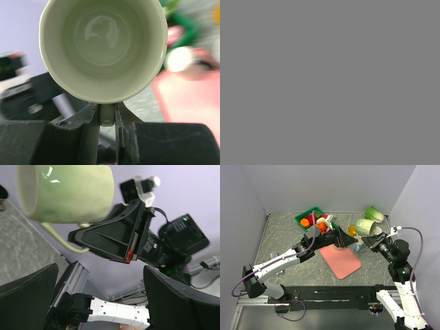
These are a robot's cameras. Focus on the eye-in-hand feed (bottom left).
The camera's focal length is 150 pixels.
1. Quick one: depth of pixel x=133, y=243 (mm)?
232 mm.
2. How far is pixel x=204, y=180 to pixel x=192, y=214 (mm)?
121 mm.
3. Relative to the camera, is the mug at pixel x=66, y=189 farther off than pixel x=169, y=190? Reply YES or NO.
NO.
